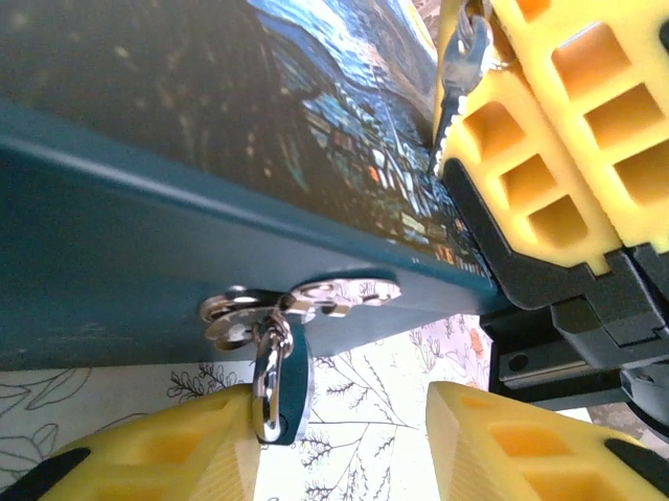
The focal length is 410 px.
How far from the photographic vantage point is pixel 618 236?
76mm

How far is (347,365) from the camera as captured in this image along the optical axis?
0.530 feet

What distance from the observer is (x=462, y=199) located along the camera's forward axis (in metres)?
0.09

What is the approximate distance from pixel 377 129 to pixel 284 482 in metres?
0.10

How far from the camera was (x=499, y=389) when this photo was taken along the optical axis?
11.9cm

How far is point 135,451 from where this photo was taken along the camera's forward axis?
0.215ft

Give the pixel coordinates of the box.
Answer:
(125, 262)

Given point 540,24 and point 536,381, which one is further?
point 536,381

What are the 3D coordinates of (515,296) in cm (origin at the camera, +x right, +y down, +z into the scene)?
(3.9, 1.0, 9.0)

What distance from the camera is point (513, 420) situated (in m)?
0.07

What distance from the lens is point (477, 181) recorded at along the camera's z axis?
0.283ft

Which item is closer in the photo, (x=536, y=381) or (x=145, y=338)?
(x=145, y=338)

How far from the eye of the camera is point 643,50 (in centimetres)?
6.5

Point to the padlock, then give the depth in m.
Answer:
(290, 395), 0.092 m

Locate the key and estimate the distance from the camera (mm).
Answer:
[460, 57], 76 mm

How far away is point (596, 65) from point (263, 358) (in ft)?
0.26

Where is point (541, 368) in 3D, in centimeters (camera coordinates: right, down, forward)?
(5.5, 3.2, 10.9)

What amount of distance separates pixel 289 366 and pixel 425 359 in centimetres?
14.1

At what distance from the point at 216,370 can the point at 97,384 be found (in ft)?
0.10

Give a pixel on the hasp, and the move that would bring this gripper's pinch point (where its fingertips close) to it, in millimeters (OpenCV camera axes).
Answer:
[314, 297], offset (-6, -27, -27)

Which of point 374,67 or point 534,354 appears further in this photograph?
point 534,354
